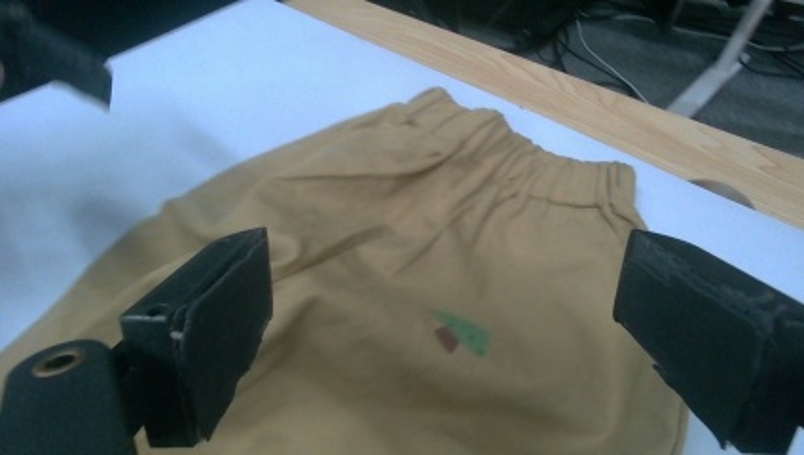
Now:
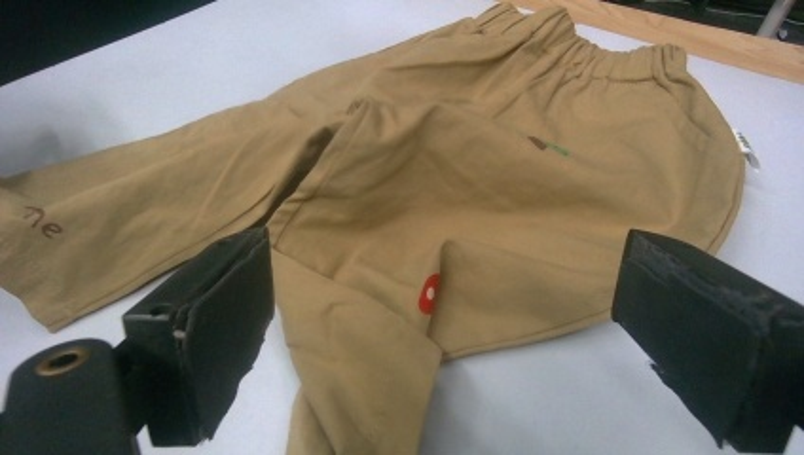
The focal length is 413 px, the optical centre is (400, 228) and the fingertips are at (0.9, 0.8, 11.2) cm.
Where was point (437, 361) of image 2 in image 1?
out of view
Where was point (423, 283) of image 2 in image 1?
out of view
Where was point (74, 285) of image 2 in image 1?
out of view
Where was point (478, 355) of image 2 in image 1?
out of view
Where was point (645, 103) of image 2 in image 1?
[587, 240]
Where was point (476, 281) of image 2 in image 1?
out of view
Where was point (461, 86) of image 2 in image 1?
[373, 200]
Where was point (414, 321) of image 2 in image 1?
out of view
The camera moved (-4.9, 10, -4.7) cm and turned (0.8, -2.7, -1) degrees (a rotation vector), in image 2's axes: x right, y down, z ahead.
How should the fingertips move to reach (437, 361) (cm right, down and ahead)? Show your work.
Match in image 1: out of view, so can't triangulate
Estimated depth ≈ 18.2 cm
Right of the camera = (x - centre x) × depth / focal length = (437 - 400) × 18.2 / 413 = 1.6 cm
Down from the camera = (y - centre y) × depth / focal length = (361 - 228) × 18.2 / 413 = 5.9 cm
Offset = (right, down, depth) - fingertips = (1.6, 5.9, 18.2) - (0.9, 0.8, 11.2) = (0.7, 5.1, 7.0) cm
Between the fingers? no
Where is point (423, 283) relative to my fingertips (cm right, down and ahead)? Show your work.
Match in image 1: out of view, so can't triangulate
Estimated depth ≈ 19.8 cm
Right of the camera = (x - centre x) × depth / focal length = (423 - 400) × 19.8 / 413 = 1.1 cm
Down from the camera = (y - centre y) × depth / focal length = (283 - 228) × 19.8 / 413 = 2.6 cm
Offset = (right, down, depth) - fingertips = (1.1, 2.6, 19.8) - (0.9, 0.8, 11.2) = (0.2, 1.8, 8.6) cm
Between the fingers? no
